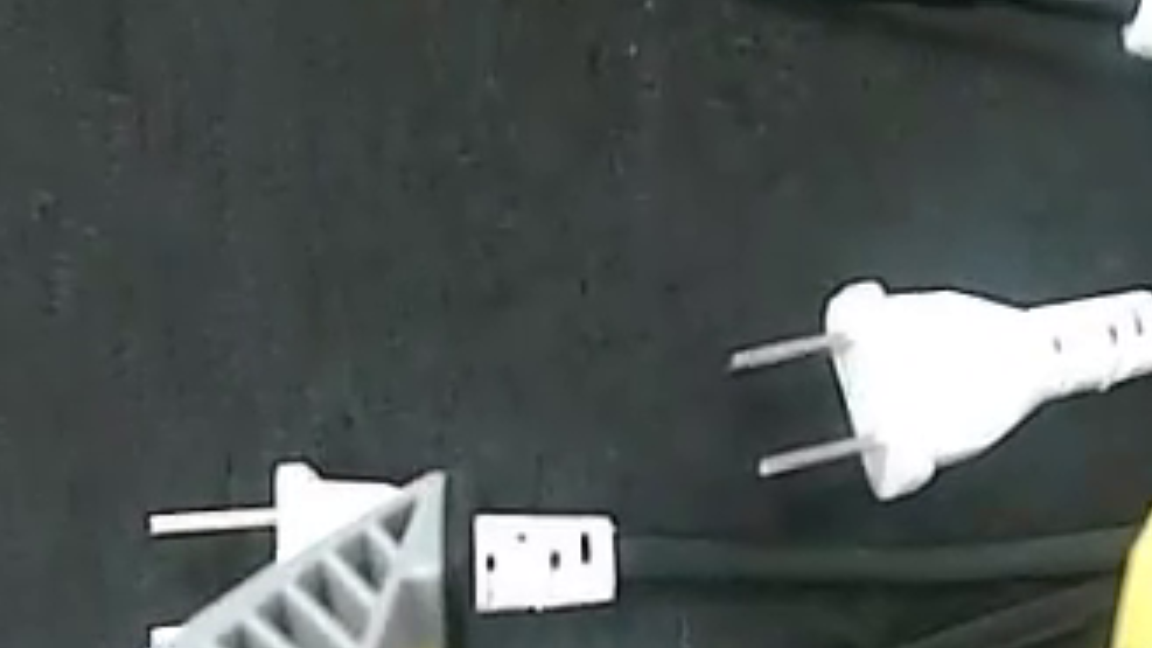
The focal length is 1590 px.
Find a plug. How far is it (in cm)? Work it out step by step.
Location: (943, 369)
Endpoints: (915, 295), (989, 446)
Size in the image = sqrt((989 - 915)^2 + (446 - 295)^2) = 168 px
True size ≈ 1.9 cm
Depth = focal length * true size / size in the image = 1590 * 1.9 / 168 = 18.0 cm
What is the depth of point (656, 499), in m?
0.187
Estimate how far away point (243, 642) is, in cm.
10.5
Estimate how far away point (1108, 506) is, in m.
0.186
